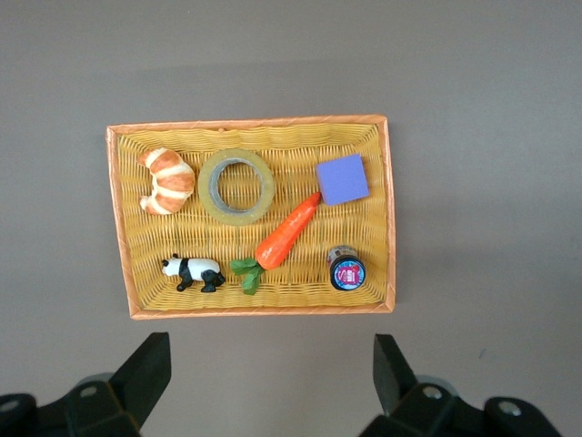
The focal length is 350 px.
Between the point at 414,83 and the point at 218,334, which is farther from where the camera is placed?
the point at 218,334

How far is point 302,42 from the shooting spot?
531 mm

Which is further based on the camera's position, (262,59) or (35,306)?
(35,306)

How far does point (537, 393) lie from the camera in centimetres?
59.8

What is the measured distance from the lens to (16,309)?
23.03 inches

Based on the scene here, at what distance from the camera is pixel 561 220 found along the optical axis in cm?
56.1

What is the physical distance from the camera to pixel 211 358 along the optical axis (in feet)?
1.950

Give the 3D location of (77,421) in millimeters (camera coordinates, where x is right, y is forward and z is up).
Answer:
(-58, 94, -53)

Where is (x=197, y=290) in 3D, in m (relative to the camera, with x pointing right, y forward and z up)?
(-0.151, 0.552, -0.107)

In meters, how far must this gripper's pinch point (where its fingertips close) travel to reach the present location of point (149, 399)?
0.055

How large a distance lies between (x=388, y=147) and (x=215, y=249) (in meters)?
0.306

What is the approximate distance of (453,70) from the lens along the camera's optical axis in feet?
1.754

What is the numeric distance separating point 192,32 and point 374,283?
469 millimetres

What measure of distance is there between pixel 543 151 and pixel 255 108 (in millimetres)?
456

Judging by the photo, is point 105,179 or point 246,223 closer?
point 246,223

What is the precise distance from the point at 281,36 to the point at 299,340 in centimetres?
48.3

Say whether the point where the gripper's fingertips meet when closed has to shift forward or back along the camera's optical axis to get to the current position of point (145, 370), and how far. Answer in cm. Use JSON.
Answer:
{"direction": "back", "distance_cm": 3.7}

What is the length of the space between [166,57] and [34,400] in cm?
53.7

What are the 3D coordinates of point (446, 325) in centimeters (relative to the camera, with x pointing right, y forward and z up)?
(25.5, 58.4, -17.1)

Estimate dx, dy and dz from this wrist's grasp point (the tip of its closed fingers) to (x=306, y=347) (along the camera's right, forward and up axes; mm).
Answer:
(31, 427, -147)

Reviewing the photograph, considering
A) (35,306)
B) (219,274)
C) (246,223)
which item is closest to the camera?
(246,223)

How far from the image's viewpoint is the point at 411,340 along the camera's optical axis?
58.8 centimetres

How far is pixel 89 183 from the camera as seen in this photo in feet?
1.835

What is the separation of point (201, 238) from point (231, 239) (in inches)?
1.90

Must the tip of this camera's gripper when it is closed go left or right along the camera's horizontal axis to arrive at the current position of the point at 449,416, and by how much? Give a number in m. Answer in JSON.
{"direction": "right", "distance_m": 0.053}

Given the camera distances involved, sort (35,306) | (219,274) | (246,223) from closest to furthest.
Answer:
(246,223) → (219,274) → (35,306)

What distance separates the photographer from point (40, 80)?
21.27 inches
